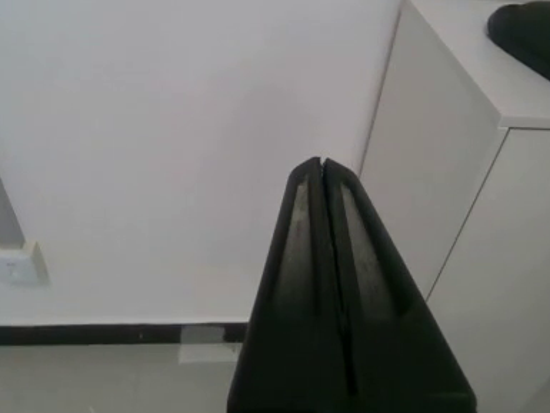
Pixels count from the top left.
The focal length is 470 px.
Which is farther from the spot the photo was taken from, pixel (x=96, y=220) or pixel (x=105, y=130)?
pixel (x=96, y=220)

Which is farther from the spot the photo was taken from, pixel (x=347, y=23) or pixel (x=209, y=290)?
pixel (x=209, y=290)

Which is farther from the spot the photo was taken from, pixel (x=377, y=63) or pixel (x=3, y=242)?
pixel (x=3, y=242)

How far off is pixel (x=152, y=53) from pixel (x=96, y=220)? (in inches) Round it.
about 11 in

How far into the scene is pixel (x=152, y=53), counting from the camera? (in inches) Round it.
about 20 in

